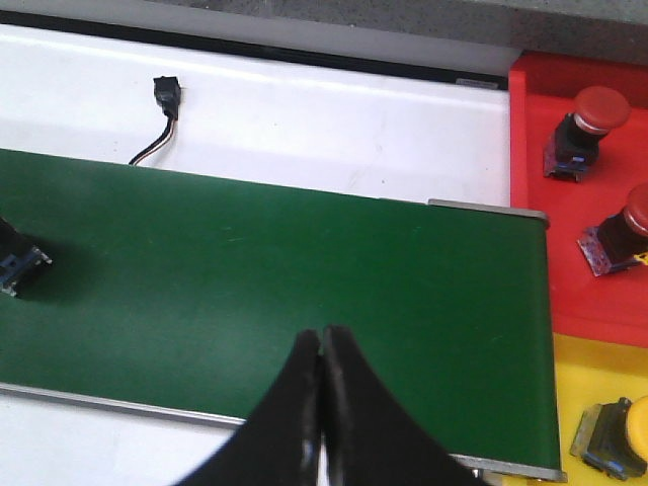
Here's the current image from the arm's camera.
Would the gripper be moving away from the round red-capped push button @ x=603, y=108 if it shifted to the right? no
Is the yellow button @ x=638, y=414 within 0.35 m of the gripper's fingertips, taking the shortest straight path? yes
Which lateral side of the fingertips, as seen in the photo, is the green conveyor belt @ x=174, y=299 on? left
